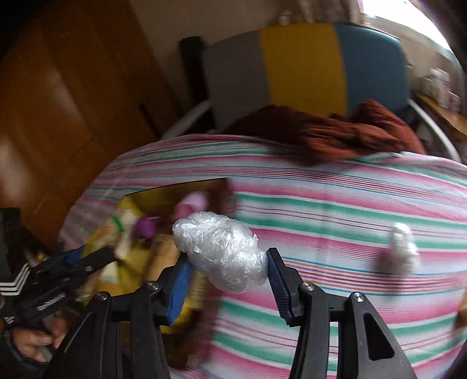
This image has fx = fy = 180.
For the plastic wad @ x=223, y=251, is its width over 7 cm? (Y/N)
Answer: N
